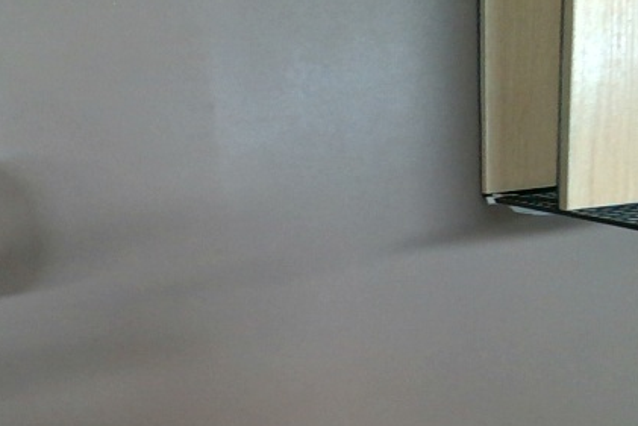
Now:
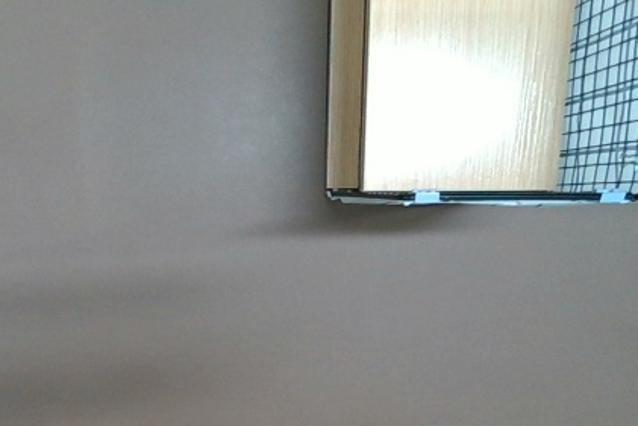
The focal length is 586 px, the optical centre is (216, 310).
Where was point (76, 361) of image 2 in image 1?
[230, 392]
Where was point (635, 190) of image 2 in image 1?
out of view
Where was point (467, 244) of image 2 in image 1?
[636, 235]
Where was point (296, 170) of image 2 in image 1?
[448, 178]
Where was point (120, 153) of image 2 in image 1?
[262, 180]
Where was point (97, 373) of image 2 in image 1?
[252, 402]
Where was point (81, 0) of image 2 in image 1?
[211, 26]
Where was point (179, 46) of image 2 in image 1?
[318, 61]
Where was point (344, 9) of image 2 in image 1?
[500, 2]
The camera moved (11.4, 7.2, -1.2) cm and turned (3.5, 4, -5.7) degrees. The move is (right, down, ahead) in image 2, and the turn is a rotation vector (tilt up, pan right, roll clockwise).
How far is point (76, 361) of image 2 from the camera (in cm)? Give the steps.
Same point in image 1: (230, 392)
Lens distortion: small
With the camera's turn undone = (230, 392) rotated by (-3.5, -4, 5.7) degrees = (179, 428)
Parallax in x = 179 − 76 = 103 px
Pixels from centre = 179 − 216 = -37 px
Depth = (focal length × move right − pixels from centre × move ahead) / parallax = (586 × 11.4 − (-37) × (-1.2)) / 103 = (6680.4 − 44.4) / 103 = 6636 / 103 = 64.4 cm
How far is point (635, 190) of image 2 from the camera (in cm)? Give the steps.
Same point in image 1: out of view, so can't triangulate
Depth by eye ≈ 36.9 cm
